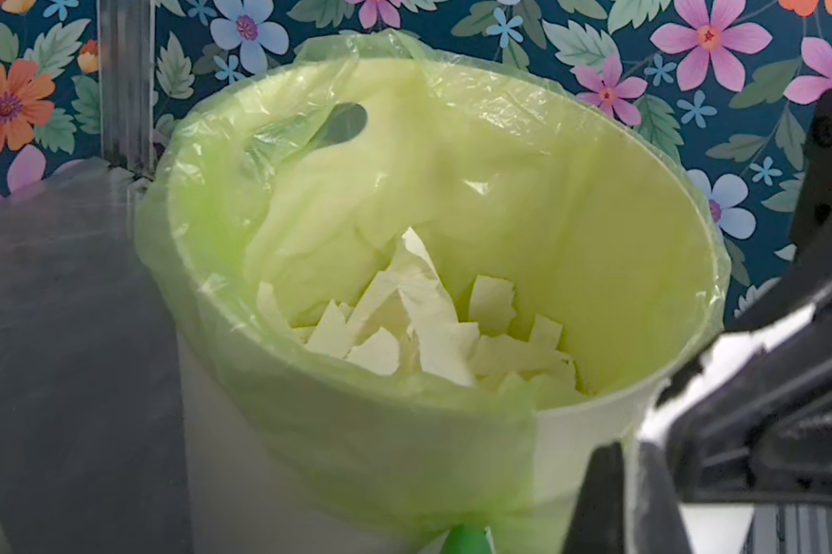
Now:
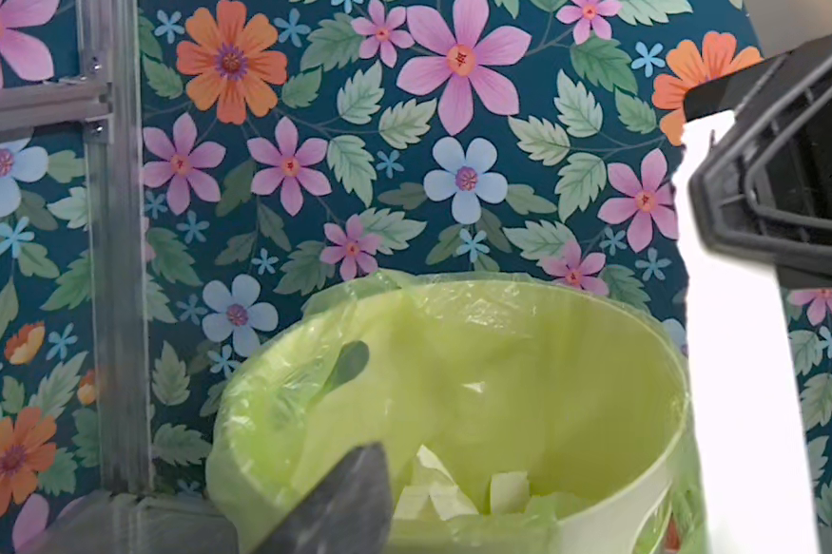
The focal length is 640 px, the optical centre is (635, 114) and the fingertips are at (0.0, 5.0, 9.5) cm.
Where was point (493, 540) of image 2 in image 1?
[456, 412]
